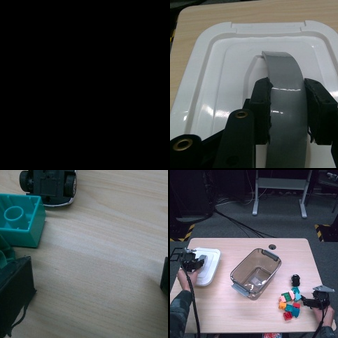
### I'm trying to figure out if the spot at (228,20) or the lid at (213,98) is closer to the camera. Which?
Pretty sure it's the lid at (213,98).

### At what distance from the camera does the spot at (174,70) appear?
I'd say 25.6 centimeters.

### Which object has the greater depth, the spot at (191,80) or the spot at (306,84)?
That's the spot at (191,80).

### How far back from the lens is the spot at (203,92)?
Somewhere near 22.0 centimeters.

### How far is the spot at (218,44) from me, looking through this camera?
27.4 centimeters or so.

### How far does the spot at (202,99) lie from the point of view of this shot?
About 21.5 centimeters.

